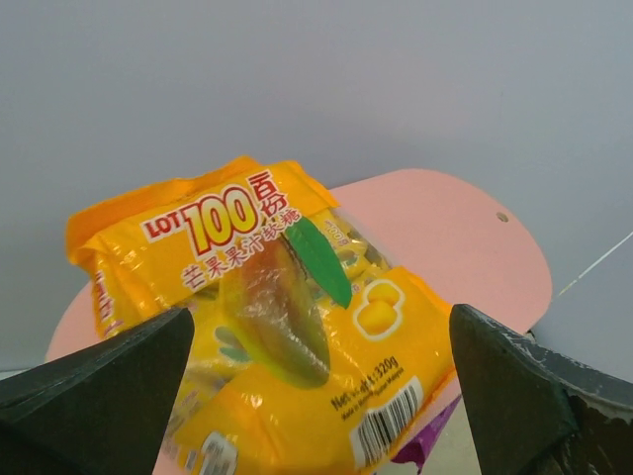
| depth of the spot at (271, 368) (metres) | 0.17 |
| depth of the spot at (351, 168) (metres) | 0.43 |
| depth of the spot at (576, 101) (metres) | 0.43 |
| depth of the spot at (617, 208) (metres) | 0.62 |
